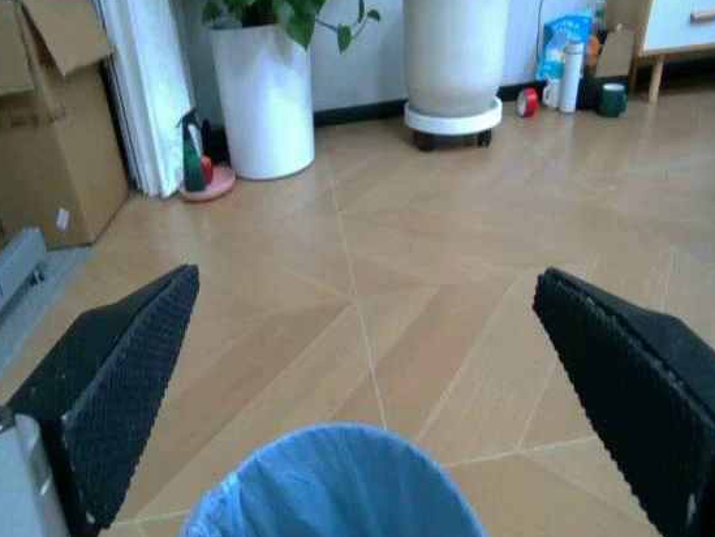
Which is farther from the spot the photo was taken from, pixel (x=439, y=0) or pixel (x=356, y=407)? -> pixel (x=439, y=0)
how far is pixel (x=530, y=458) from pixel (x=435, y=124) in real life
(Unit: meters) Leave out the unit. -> 1.17
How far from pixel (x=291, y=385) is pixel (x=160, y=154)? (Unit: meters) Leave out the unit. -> 1.01
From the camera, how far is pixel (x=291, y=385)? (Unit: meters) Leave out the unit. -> 0.81
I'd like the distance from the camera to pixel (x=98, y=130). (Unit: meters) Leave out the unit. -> 1.37
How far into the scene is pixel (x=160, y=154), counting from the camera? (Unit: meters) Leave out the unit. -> 1.49
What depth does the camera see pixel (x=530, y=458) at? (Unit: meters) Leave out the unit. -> 0.67
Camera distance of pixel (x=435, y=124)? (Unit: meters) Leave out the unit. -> 1.65
